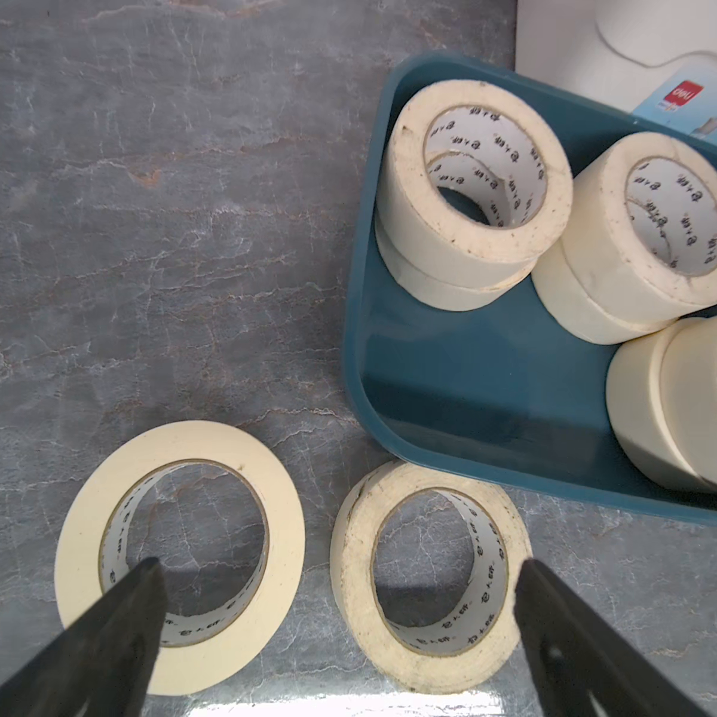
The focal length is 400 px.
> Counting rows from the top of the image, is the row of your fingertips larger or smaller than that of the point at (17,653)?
Smaller
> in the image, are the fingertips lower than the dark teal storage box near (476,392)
Yep
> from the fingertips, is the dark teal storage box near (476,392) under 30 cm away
Yep
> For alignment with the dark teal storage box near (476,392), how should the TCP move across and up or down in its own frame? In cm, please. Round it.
Right: 10 cm and down: 6 cm
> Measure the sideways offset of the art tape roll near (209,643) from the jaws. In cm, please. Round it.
Left: 6 cm
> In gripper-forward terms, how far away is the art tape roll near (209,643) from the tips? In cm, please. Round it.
~5 cm
